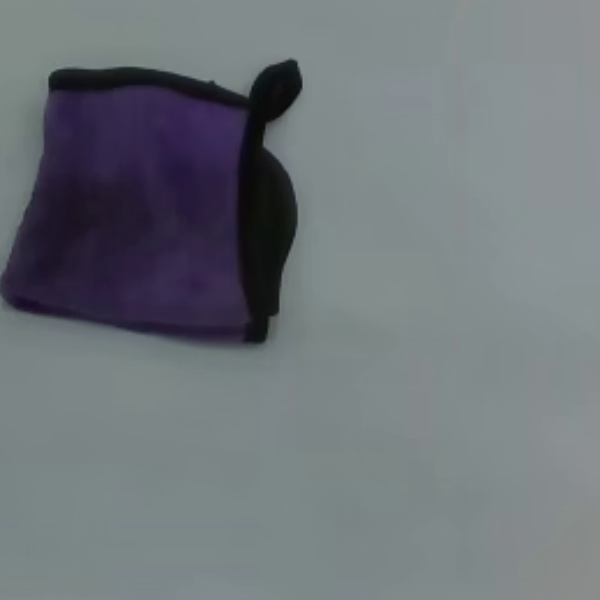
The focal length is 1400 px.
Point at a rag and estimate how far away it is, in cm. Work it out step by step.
Pixel: (148, 208)
Opposite edges: (38, 166), (295, 209)
Apparent size = sqrt((295 - 38)^2 + (209 - 166)^2) = 261 px
Physical size: about 10.9 cm
Depth = focal length * physical size / apparent size = 1400 * 10.9 / 261 = 58.5 cm
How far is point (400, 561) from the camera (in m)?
0.503
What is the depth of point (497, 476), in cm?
52.1
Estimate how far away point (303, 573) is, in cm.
50.1
